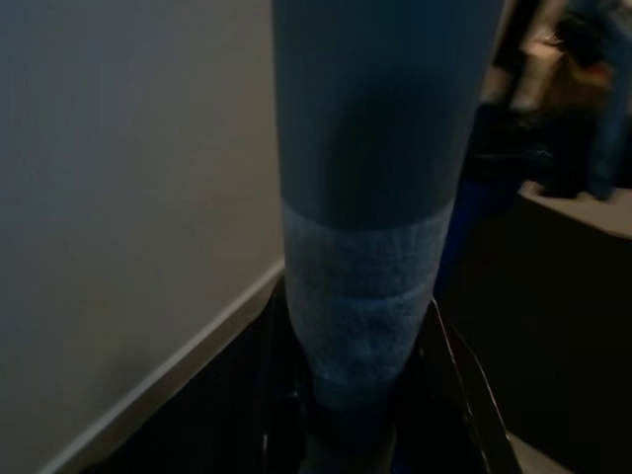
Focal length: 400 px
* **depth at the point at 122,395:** 0.651m
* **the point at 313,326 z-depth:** 0.062m
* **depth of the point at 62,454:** 0.592m
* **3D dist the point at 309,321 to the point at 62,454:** 0.720m
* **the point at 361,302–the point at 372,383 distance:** 0.018m
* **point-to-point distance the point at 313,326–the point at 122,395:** 0.714m
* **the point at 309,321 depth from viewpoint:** 0.062m
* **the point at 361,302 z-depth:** 0.057m
